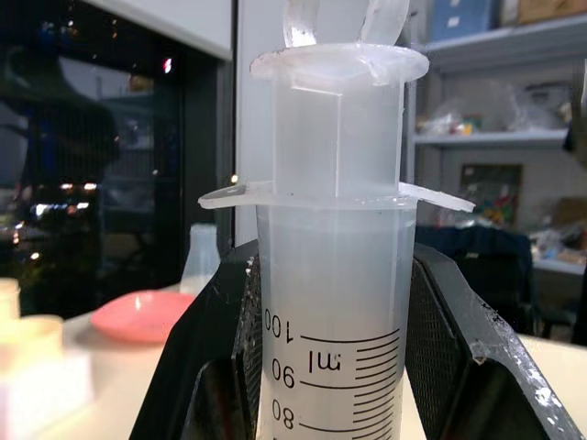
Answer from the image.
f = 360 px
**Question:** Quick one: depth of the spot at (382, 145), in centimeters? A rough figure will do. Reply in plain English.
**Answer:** The depth of the spot at (382, 145) is 7 cm.

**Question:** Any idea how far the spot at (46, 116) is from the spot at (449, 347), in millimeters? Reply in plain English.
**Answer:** The segment joining the spot at (46, 116) and the spot at (449, 347) has a length of 1070 mm.

